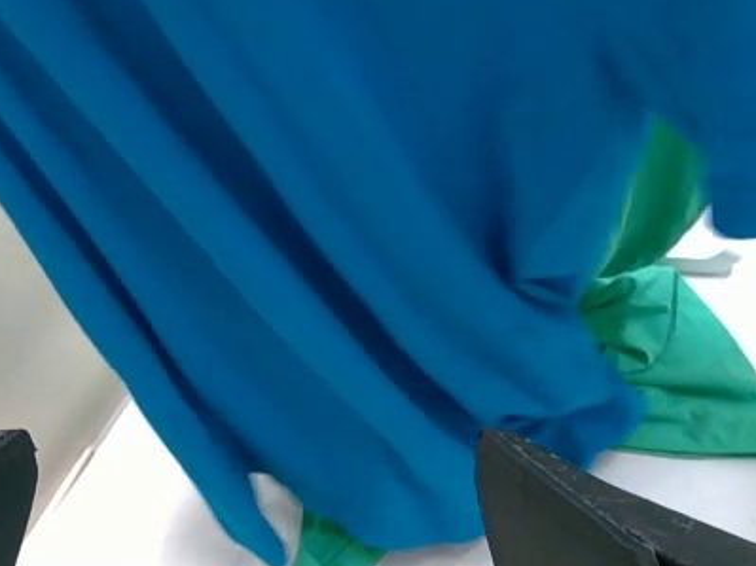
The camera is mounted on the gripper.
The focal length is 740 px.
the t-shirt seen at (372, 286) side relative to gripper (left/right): right
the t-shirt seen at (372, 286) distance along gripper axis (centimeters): 18.1
